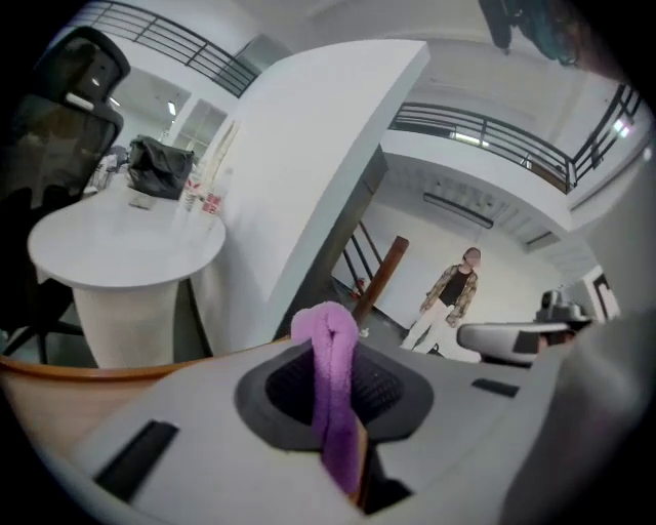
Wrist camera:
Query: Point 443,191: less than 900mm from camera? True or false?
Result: False.
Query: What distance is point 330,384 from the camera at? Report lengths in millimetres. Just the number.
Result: 78
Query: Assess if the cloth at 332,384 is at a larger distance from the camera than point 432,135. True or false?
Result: False.
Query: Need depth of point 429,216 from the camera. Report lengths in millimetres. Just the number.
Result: 2546
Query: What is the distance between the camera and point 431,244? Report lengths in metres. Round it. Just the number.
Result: 2.49
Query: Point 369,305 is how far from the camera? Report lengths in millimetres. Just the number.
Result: 1681
